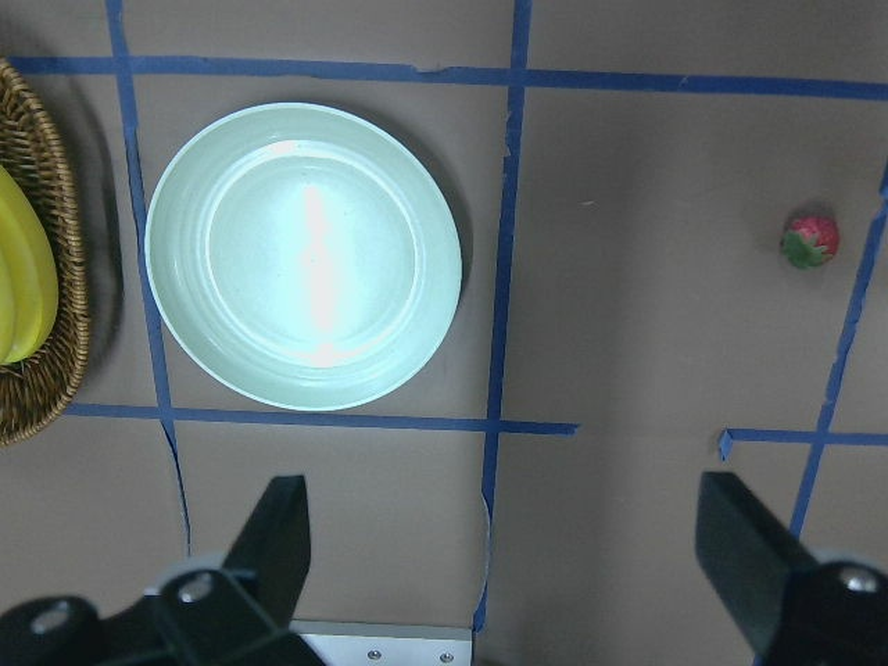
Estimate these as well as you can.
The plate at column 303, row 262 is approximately 19.7 cm in width.
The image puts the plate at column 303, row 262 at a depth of 42.4 cm.
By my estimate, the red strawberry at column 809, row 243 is 39.3 cm from the camera.
